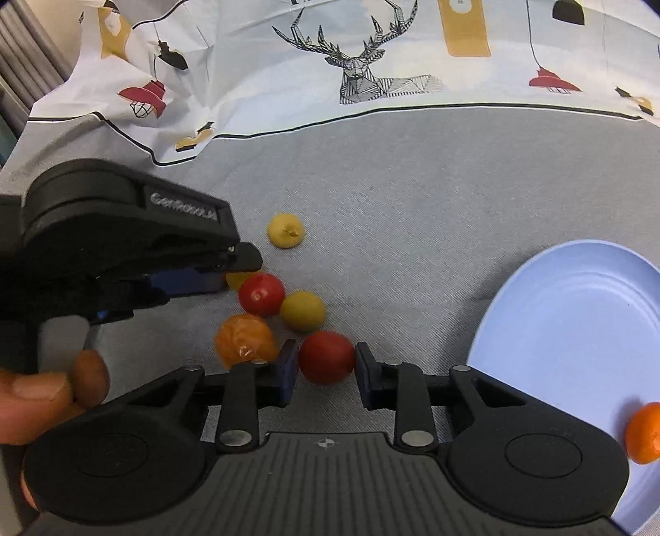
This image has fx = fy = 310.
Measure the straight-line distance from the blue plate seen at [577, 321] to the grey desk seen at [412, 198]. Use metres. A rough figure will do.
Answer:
0.15 m
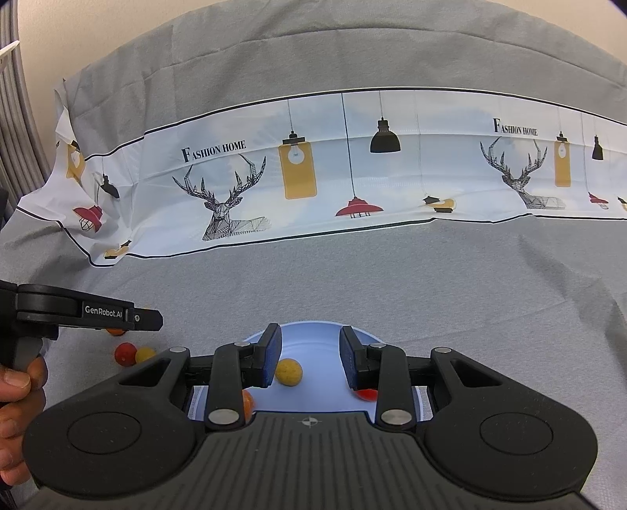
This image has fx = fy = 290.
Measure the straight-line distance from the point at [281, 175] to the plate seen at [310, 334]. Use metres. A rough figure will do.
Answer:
0.35 m
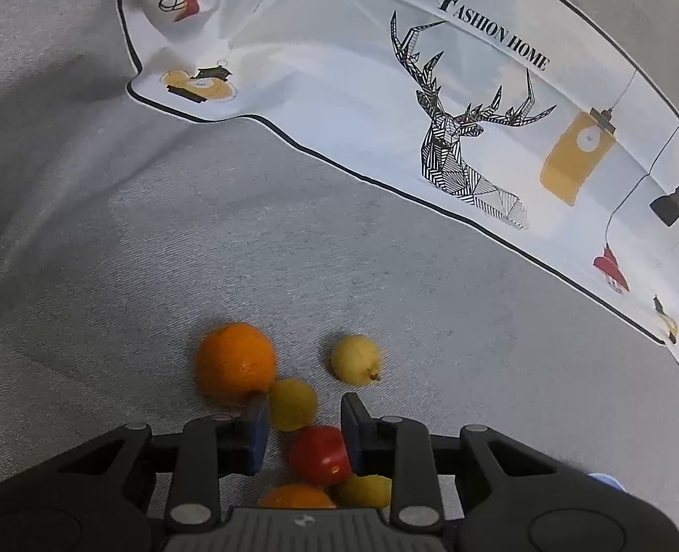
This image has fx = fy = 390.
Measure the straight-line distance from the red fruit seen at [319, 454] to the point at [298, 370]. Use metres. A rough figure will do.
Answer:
0.05 m
